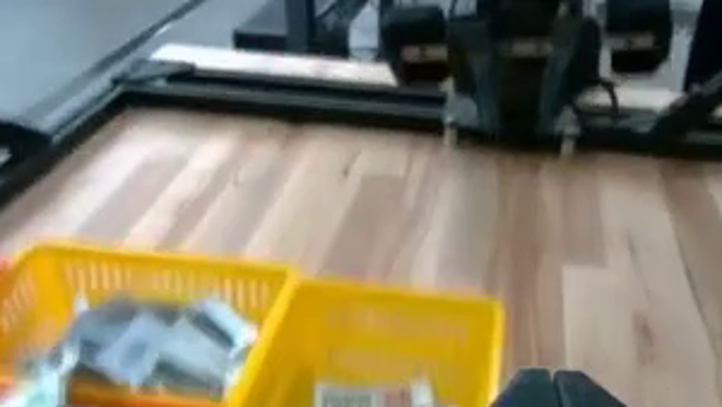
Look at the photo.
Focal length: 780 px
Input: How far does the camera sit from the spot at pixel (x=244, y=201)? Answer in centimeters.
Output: 63.5 cm
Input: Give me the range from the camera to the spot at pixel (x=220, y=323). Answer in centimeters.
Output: 43.2 cm
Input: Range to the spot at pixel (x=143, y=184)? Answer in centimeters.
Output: 66.0 cm
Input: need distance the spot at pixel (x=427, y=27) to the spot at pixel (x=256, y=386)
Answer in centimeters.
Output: 28.4 cm
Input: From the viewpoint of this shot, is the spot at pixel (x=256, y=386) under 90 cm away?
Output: yes
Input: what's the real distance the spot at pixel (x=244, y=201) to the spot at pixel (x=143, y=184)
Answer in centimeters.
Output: 8.6 cm
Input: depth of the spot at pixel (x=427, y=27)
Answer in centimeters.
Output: 54.1 cm
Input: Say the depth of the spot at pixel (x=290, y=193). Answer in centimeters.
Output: 64.7 cm
